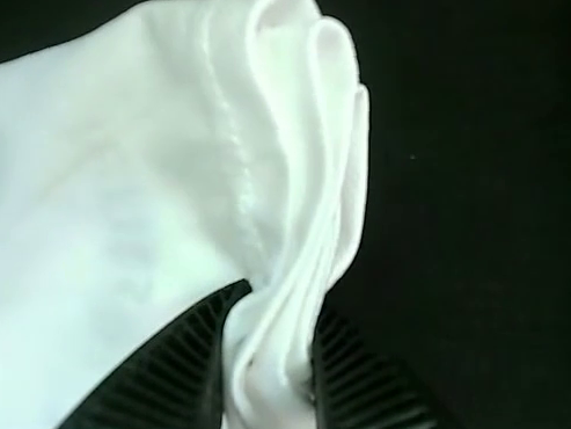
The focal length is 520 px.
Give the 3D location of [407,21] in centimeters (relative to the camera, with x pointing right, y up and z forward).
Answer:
(3.7, 5.9, 15.9)

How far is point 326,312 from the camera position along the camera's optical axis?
120 millimetres

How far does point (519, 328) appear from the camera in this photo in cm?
18.4

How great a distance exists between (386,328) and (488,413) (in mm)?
53

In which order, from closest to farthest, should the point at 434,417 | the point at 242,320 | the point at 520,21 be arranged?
the point at 434,417, the point at 242,320, the point at 520,21

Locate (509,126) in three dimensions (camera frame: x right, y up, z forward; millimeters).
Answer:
(71, 28, 165)

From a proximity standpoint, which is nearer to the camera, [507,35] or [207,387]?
[207,387]

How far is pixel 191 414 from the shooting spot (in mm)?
89

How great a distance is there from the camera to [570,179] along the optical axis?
0.168m

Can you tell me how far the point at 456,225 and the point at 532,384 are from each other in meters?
0.069

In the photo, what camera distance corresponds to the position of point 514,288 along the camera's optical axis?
180 millimetres

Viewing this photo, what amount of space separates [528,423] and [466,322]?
50 mm

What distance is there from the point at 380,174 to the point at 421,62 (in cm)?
3.7

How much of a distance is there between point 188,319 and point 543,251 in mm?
125

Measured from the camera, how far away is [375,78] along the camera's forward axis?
16.4 cm

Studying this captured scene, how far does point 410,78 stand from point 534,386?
12.2 centimetres

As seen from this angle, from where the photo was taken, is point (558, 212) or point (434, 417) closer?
point (434, 417)

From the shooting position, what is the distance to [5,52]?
0.173m

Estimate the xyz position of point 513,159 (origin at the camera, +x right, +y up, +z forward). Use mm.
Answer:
(74, 18, 167)

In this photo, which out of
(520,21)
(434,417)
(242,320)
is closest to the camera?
(434,417)

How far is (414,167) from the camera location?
0.171 metres

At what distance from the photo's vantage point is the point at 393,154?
170 mm
